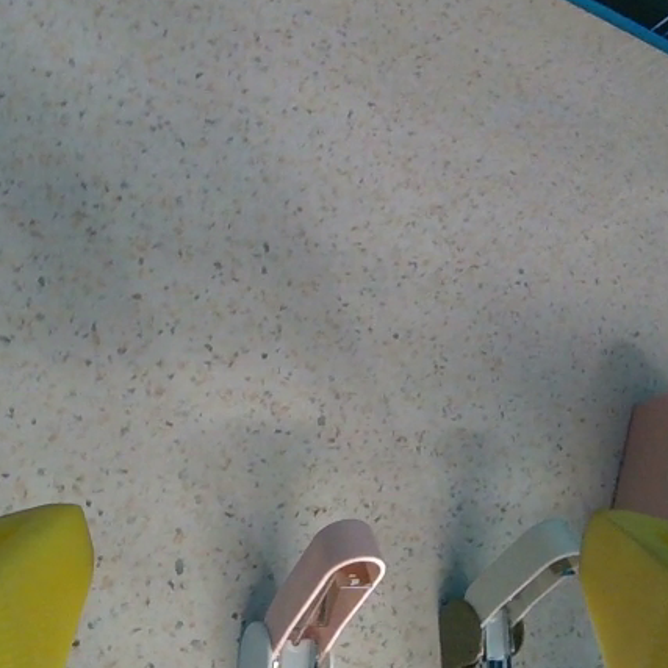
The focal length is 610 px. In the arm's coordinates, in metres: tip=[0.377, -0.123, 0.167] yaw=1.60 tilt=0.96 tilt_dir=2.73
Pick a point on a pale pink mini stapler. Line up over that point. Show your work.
Pale pink mini stapler: pixel (285, 657)
Where the gripper would land: (112, 540)
Error right in the picture ~ 0.060 m
Error up in the picture ~ -0.039 m
Picture right, in the arm's axes = (cos(yaw), sin(yaw)) = (cos(1.60), sin(1.60)) = (-0.029, 1.000)
Picture up, in the arm's axes = (-sin(yaw), cos(yaw)) = (-1.000, -0.029)
Move = error right * picture right + error up * picture up = 0.060 * (-0.029, 1.000) + (-0.039) * (-1.000, -0.029) = (0.037, 0.061) m
Target = tip + move = (0.377, -0.123) + (0.037, 0.061) = (0.414, -0.062) m
Distance to move = sqrt(0.037**2 + 0.061**2) = 0.071 m
Lined up before the move (within 0.02 m)? 0.071 >= 0.02, so no
